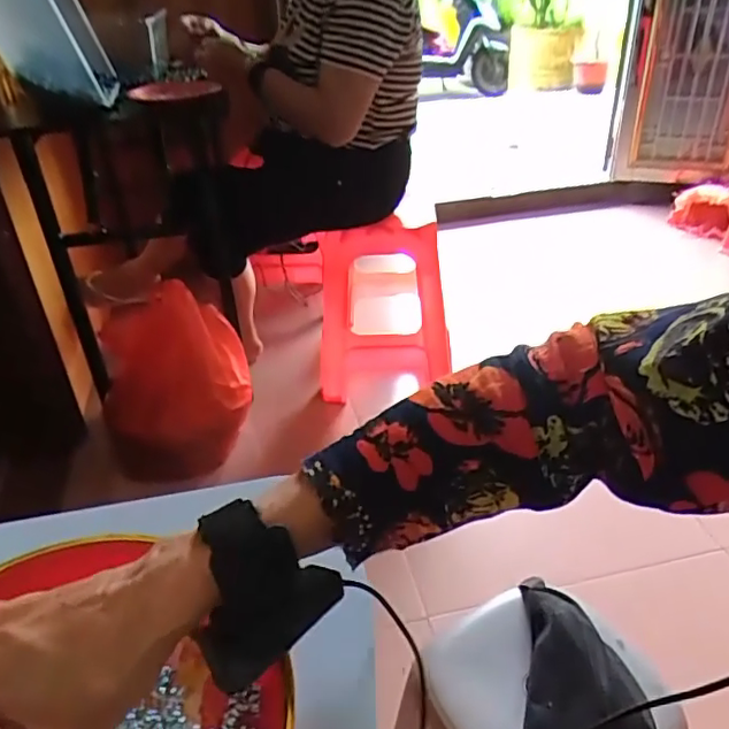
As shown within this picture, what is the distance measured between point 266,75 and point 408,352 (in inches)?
29.12

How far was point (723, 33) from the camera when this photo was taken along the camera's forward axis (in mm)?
2172

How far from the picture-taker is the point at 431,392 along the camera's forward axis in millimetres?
305

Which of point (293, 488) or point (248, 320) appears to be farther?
point (248, 320)

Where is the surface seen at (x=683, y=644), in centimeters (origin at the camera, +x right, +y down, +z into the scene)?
(37.3, 32.7, 75.3)

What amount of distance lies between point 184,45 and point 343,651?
5.188ft

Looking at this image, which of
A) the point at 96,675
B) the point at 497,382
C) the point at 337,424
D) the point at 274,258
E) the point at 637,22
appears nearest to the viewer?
the point at 96,675

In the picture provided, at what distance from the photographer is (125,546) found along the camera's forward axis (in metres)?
0.379

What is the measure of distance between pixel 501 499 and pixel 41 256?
1527 millimetres

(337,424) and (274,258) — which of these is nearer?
(337,424)

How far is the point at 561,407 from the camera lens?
297mm

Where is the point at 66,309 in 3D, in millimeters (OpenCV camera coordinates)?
(-750, -137, 1619)

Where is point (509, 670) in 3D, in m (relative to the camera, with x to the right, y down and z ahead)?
(0.176, 0.370, 0.777)

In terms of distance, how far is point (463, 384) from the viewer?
308 millimetres

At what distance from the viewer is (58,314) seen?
1.618 m

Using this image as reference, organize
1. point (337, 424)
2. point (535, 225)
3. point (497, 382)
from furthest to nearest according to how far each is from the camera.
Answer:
point (535, 225) > point (337, 424) > point (497, 382)

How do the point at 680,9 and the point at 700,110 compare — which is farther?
the point at 700,110

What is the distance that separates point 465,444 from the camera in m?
0.295

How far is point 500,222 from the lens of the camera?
8.463 feet

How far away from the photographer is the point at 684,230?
2.438 meters

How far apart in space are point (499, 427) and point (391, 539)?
3.05 inches

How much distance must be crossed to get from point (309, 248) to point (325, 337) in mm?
528

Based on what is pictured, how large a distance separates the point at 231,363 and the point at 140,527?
1113 mm
